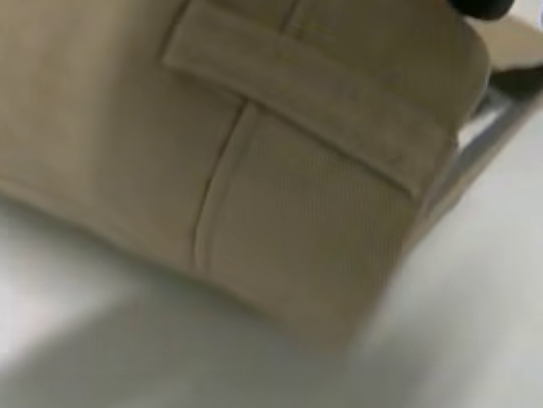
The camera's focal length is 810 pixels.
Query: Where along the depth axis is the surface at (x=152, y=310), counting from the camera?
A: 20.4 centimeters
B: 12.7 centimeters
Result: A: 20.4 centimeters
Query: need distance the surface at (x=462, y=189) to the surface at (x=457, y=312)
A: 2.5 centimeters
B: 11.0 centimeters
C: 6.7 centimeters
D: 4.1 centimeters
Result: C: 6.7 centimeters
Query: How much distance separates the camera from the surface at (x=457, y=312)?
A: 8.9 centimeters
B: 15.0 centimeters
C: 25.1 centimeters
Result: C: 25.1 centimeters
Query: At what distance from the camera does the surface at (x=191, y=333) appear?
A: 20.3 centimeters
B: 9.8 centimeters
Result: A: 20.3 centimeters
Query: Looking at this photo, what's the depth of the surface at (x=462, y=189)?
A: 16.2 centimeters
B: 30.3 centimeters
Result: B: 30.3 centimeters
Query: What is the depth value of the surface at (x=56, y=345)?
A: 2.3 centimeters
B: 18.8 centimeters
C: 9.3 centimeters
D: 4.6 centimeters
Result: B: 18.8 centimeters
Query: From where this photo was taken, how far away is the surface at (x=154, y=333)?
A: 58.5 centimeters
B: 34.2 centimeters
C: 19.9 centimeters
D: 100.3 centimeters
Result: C: 19.9 centimeters
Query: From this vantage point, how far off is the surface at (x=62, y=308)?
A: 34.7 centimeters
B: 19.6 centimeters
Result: B: 19.6 centimeters
